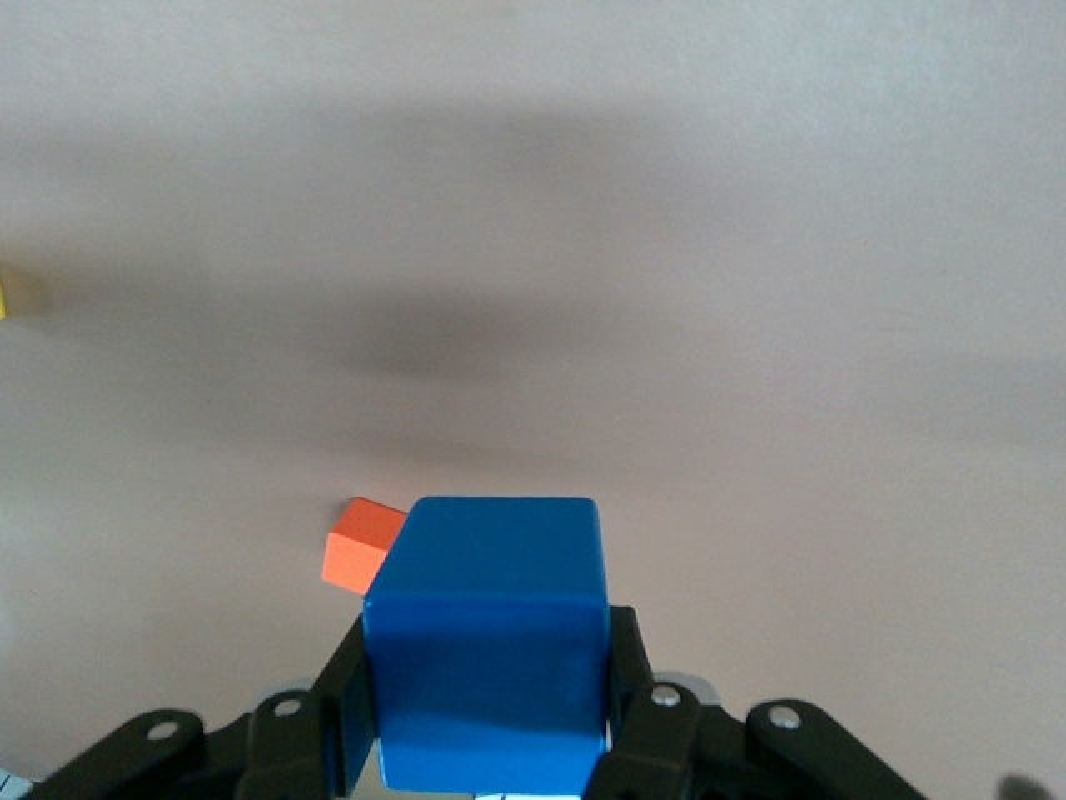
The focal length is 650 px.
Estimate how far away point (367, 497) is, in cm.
51.8
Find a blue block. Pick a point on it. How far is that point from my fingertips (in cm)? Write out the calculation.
Where the fingertips would meet: pixel (494, 637), depth ≈ 16.4 cm
Blue block: pixel (487, 615), depth ≈ 12.8 cm
Ahead = object depth - fingertip depth = 12.8 - 16.4 = -3.6 cm
Right of the fingertips ≈ 0.1 cm
Down from the fingertips ≈ -1.7 cm
Total distance = √(ahead² + right² + down²) = √((-3.6)² + 0.1² + (-1.7)²) = 4.0 cm
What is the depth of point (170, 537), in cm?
58.1
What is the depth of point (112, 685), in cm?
69.9
